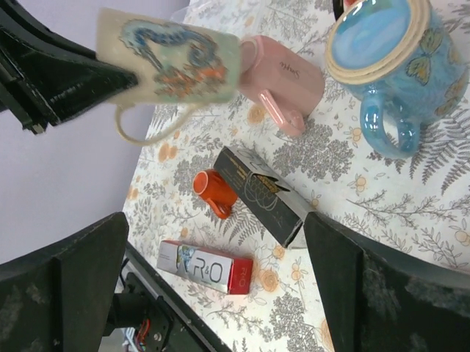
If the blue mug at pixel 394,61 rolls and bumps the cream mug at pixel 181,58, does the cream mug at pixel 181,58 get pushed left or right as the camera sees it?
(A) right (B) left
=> B
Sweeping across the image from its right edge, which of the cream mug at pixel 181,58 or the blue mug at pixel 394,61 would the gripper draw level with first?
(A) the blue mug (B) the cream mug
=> A
